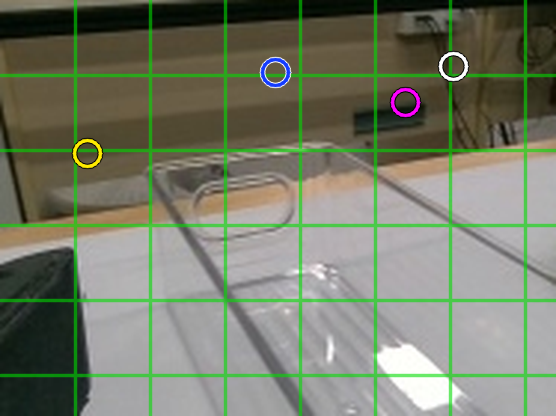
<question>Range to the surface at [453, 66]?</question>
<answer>1.70m.</answer>
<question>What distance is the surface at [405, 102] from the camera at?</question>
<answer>1.70m.</answer>
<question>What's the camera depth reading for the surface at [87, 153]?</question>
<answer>1.47m.</answer>
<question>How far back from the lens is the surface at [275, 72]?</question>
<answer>1.55m.</answer>
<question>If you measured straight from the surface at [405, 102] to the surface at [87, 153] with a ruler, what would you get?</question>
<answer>0.81m.</answer>
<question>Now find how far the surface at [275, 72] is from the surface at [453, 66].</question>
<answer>0.50m.</answer>
